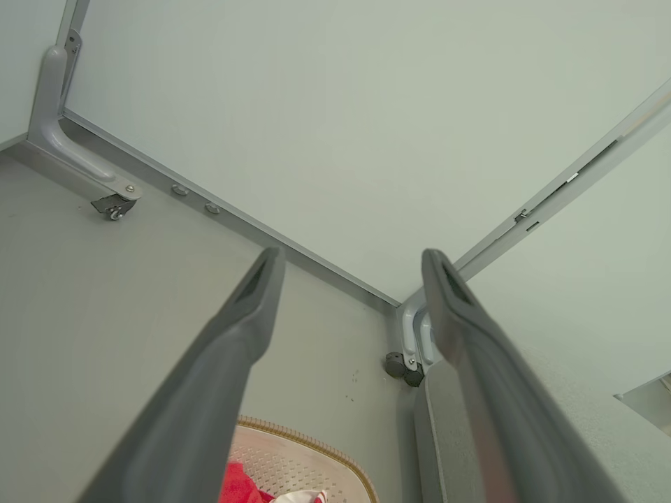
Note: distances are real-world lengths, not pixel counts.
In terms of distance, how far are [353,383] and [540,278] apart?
0.575 meters

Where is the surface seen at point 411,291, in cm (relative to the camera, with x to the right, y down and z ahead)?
(21.1, 11.2, 95.1)

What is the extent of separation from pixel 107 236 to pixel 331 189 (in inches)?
17.76

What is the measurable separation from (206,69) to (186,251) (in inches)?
14.30

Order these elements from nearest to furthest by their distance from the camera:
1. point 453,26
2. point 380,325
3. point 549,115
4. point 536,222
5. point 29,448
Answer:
1. point 29,448
2. point 453,26
3. point 549,115
4. point 536,222
5. point 380,325

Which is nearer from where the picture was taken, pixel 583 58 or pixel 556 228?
pixel 583 58

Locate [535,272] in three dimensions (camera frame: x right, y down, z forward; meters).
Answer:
(0.529, 0.055, 0.894)

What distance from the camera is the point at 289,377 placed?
2.251ft

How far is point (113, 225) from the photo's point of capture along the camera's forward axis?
0.665m

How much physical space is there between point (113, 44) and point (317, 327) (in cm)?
69.9

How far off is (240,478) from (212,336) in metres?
0.482

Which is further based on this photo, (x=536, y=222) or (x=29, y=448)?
(x=536, y=222)

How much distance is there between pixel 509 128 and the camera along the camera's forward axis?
2.225 ft

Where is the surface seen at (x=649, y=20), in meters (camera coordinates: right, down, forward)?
(0.558, -0.411, 0.553)

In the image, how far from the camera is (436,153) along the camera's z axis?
711 mm

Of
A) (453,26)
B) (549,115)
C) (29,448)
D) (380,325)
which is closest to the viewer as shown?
(29,448)

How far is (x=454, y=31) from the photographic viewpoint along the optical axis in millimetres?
578

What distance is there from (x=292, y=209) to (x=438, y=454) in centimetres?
57.7

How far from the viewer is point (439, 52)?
59.7 cm

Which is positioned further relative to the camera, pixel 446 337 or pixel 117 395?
pixel 117 395

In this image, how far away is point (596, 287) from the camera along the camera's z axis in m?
0.921

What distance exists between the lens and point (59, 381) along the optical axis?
1.513 ft

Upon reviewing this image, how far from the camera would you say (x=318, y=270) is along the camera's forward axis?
97.3cm
